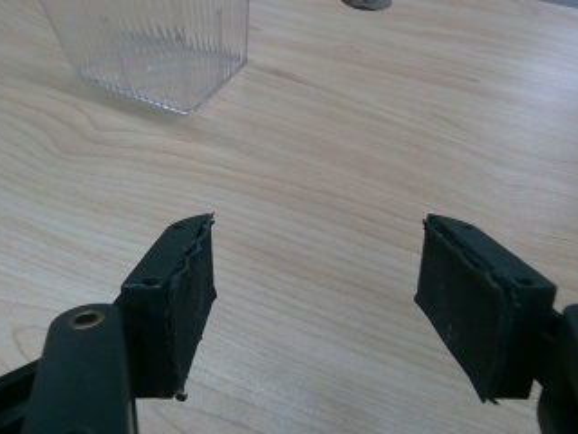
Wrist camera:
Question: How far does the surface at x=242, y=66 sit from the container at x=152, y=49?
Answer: 8.0 cm

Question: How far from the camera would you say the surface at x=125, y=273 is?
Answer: 17.4 cm

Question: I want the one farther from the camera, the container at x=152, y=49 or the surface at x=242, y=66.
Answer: the surface at x=242, y=66

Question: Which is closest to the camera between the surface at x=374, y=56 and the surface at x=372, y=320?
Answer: the surface at x=372, y=320

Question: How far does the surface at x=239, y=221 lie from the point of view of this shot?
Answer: 19.6 cm

